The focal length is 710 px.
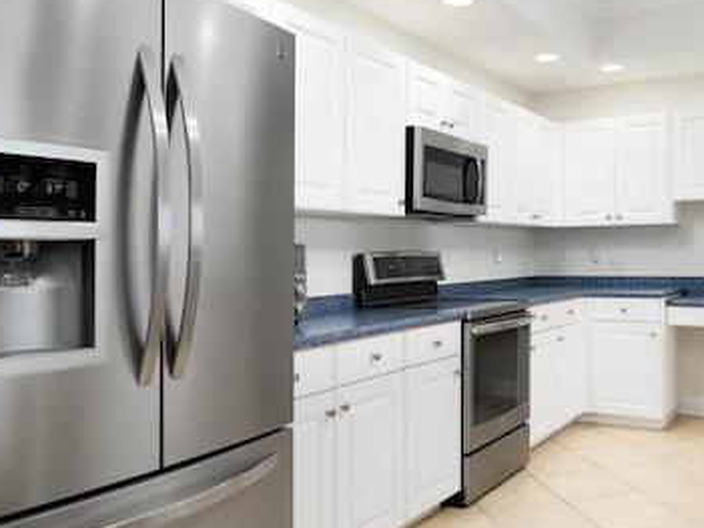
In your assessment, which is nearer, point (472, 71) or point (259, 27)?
point (259, 27)

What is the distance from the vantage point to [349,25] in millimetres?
3548

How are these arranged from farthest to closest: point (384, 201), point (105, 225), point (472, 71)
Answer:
point (472, 71) > point (384, 201) > point (105, 225)

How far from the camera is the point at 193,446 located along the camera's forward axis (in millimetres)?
1623

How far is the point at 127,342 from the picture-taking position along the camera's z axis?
4.85 ft

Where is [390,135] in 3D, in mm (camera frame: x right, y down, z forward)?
(176, -571, 3174)

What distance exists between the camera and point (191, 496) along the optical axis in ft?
5.13

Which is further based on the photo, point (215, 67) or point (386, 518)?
point (386, 518)

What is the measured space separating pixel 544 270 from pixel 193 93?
4225 mm

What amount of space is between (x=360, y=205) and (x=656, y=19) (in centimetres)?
259

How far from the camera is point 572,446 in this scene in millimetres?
4043

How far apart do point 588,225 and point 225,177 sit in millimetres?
3731

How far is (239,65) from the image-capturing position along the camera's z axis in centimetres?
174

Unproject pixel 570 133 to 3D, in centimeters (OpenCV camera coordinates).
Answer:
(155, -93, 488)

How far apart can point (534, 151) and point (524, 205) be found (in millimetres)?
397

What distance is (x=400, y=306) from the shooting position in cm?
354

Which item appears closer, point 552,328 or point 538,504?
point 538,504

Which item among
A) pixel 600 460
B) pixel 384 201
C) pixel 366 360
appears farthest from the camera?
pixel 600 460

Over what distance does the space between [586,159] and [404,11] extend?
75.8 inches

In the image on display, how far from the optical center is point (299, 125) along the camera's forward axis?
2.69m

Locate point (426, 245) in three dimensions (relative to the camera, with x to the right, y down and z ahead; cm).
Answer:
(44, -10, 409)

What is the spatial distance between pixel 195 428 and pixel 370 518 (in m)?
1.16

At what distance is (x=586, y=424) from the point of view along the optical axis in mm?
4535
